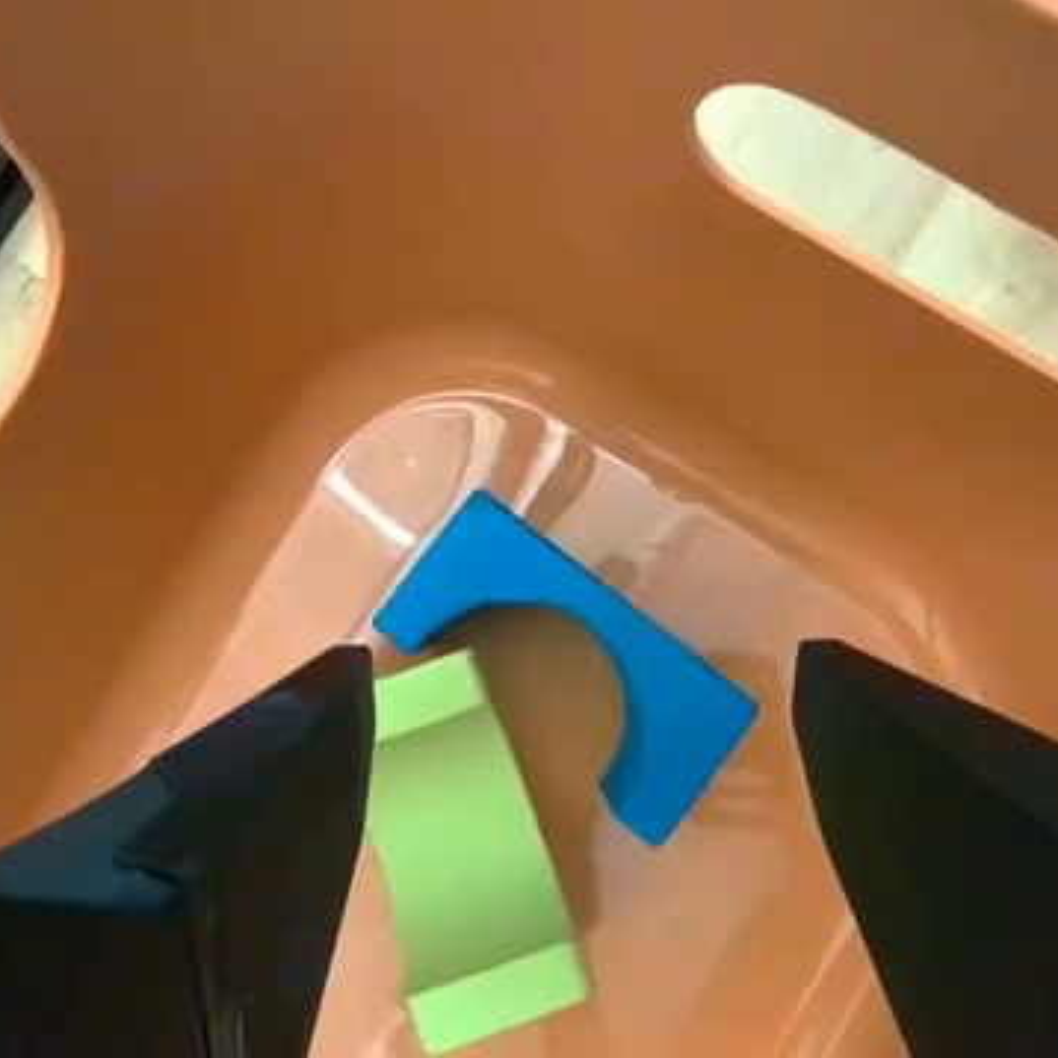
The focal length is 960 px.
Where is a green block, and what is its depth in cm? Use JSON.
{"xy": [480, 911], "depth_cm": 16.2}
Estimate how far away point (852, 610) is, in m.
0.184
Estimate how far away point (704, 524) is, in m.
0.186
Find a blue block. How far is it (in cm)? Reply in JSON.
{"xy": [495, 565], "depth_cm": 15.9}
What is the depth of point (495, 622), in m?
0.185
